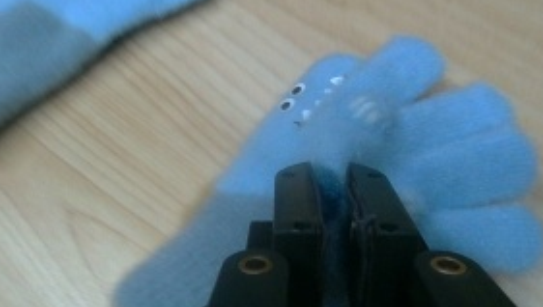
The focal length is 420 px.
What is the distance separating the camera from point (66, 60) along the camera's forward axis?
0.526 feet

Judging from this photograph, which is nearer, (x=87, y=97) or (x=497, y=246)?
(x=497, y=246)

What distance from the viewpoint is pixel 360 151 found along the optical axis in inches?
4.16

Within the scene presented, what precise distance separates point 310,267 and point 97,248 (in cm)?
8.8

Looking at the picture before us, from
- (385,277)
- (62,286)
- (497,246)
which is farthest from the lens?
(62,286)

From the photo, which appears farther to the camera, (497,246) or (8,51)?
(8,51)

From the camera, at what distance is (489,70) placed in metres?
0.150

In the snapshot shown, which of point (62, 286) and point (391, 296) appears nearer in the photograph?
point (391, 296)

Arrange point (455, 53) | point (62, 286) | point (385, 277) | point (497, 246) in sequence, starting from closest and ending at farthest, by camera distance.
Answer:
point (385, 277) → point (497, 246) → point (62, 286) → point (455, 53)

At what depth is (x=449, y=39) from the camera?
0.519 ft

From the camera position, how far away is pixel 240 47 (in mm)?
167

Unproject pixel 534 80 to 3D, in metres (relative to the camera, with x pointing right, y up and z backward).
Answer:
(0.093, 0.026, -0.147)

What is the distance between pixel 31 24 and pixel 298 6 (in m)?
0.102

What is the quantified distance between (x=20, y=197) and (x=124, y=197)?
3.8cm

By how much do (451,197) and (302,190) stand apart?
4.6cm

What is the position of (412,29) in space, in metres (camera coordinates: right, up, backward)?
(0.054, 0.047, -0.162)

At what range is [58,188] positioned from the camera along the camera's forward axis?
0.481ft

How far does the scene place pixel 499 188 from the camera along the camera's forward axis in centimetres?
10.7

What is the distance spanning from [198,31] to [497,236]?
0.131 m

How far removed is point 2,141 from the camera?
0.517 feet

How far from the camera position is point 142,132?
0.153 metres

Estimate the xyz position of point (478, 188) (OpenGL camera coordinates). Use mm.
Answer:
(54, -9, -108)

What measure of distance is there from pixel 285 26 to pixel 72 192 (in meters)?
0.101
